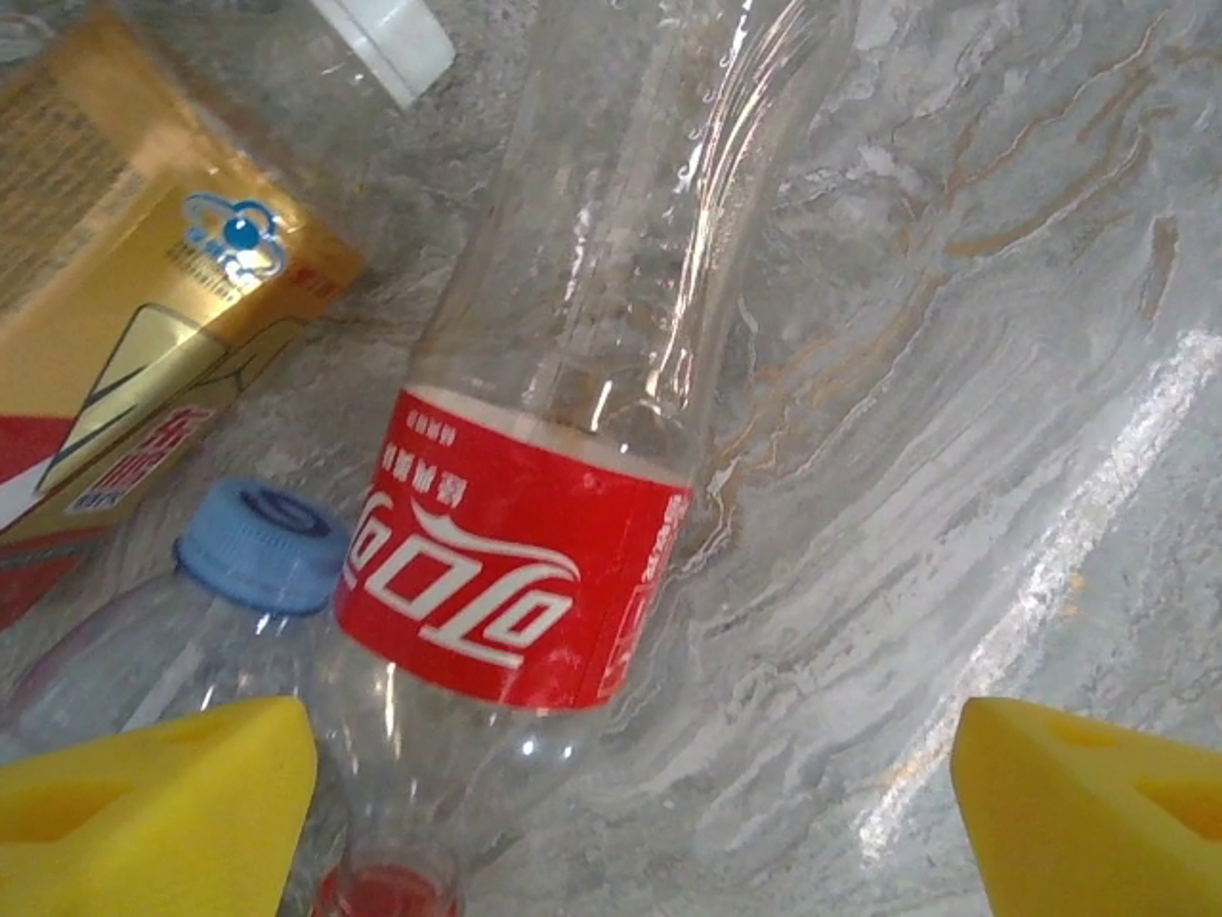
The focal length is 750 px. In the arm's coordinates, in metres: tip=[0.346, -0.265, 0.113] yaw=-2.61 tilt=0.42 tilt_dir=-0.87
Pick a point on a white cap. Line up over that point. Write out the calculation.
White cap: at (396, 37)
Where the gripper would land: (651, 630)
Gap right in the image ≈ -0.048 m
Gap up in the image ≈ 0.114 m
Image right, in the arm's axes = (cos(yaw), sin(yaw)) = (cos(-2.61), sin(-2.61)) = (-0.862, -0.507)
Image up, in the arm's axes = (-sin(yaw), cos(yaw)) = (0.507, -0.862)
Move = gap right × image right + gap up × image up = -0.048 × (-0.862, -0.507) + 0.114 × (0.507, -0.862) = (0.099, -0.074) m
Goal = tip + move = (0.346, -0.265) + (0.099, -0.074) = (0.445, -0.339) m
Distance to move = √(0.099² + (-0.074)²) = 0.124 m
Lined up to begin with (within 0.02 m)? 0.124 ≥ 0.02, so no
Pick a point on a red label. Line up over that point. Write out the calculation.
Red label: at (506, 558)
Where the gripper would land: (651, 630)
Gap right in the image ≈ -0.023 m
Gap up in the image ≈ 0.017 m
Image right, in the arm's axes = (cos(yaw), sin(yaw)) = (cos(-2.61), sin(-2.61)) = (-0.862, -0.507)
Image up, in the arm's axes = (-sin(yaw), cos(yaw)) = (0.507, -0.862)
Move = gap right × image right + gap up × image up = -0.023 × (-0.862, -0.507) + 0.017 × (0.507, -0.862) = (0.028, -0.003) m
Goal = tip + move = (0.346, -0.265) + (0.028, -0.003) = (0.374, -0.268) m
Distance to move = √(0.028² + (-0.003)²) = 0.028 m
Lined up to begin with (within 0.02 m)? 0.028 ≥ 0.02, so no
